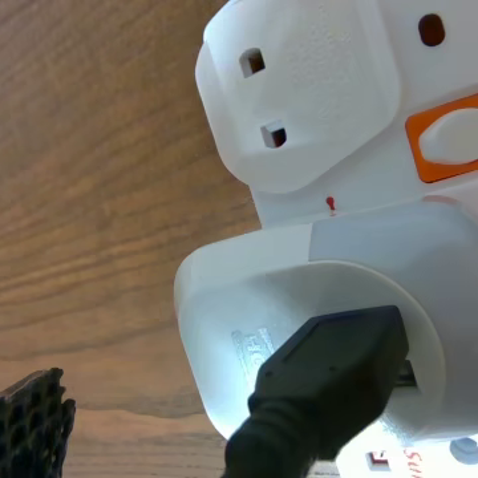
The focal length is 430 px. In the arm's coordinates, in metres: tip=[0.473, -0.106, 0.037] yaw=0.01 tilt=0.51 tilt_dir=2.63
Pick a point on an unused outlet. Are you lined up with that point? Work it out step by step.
Unused outlet: at (252, 61)
Spot straight below the gripper: (260, 394)
Gap right in the picture ≈ -0.013 m
Gap up in the picture ≈ 0.075 m
Picture right, in the arm's axes = (cos(yaw), sin(yaw)) = (cos(0.01), sin(0.01)) = (1.000, 0.010)
Picture up, in the arm's axes = (-sin(yaw), cos(yaw)) = (-0.010, 1.000)
Move = gap right × picture right + gap up × picture up = -0.013 × (1.000, 0.010) + 0.075 × (-0.010, 1.000) = (-0.014, 0.075) m
Target = tip + move = (0.473, -0.106) + (-0.014, 0.075) = (0.459, -0.031) m
Distance to move = √((-0.014)² + 0.075²) = 0.076 m
Lined up (within 0.02 m)? 0.076 ≥ 0.02, so no
